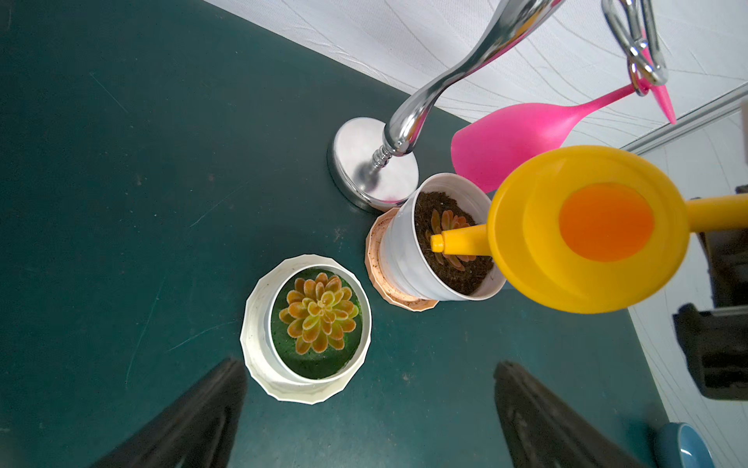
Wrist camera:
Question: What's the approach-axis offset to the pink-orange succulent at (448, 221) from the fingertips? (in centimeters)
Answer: About 19.2 cm.

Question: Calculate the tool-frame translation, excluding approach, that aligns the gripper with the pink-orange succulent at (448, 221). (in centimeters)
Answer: Move 8.4 cm right and 3.6 cm down.

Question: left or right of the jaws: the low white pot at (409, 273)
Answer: It's right for the low white pot at (409, 273).

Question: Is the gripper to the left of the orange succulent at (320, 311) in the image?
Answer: No

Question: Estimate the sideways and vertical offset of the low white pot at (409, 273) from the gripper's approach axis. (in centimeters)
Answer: You'd move 4.0 cm right and 7.4 cm down.

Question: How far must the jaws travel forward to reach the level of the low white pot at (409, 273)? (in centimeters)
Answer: About 15.7 cm.

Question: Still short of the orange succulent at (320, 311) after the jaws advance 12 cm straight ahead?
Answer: No

